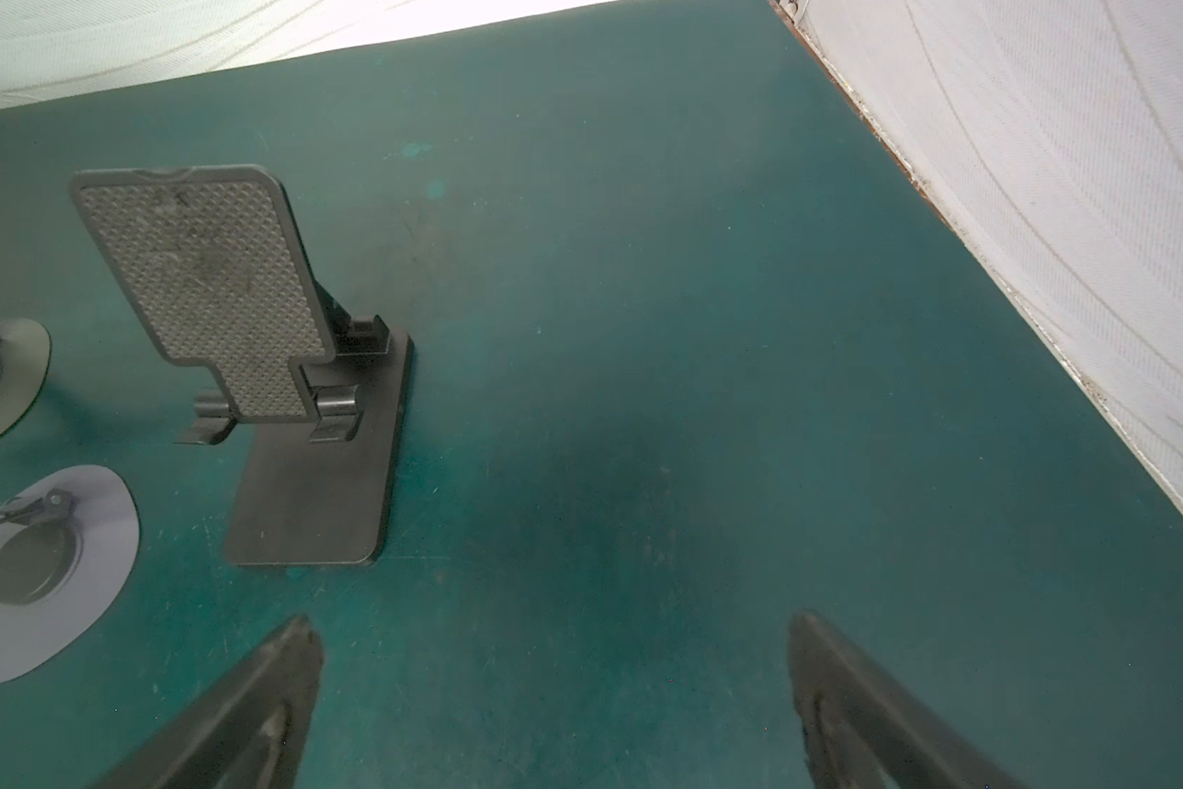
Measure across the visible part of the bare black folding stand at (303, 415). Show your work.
True size: about 15.4 cm
Edge pixels: (198, 168), (366, 562)
Size in the image = sqrt((366 - 198)^2 + (562 - 168)^2) = 428 px
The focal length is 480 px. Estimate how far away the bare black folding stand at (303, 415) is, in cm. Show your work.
Distance from the camera = focal length * true size / size in the image = 480 * 15.4 / 428 = 17.3 cm
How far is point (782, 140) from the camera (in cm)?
32.7
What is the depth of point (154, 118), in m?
0.369
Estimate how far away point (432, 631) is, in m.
0.202
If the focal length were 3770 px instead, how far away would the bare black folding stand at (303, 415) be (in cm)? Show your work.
Distance from the camera = focal length * true size / size in the image = 3770 * 15.4 / 428 = 135.6 cm
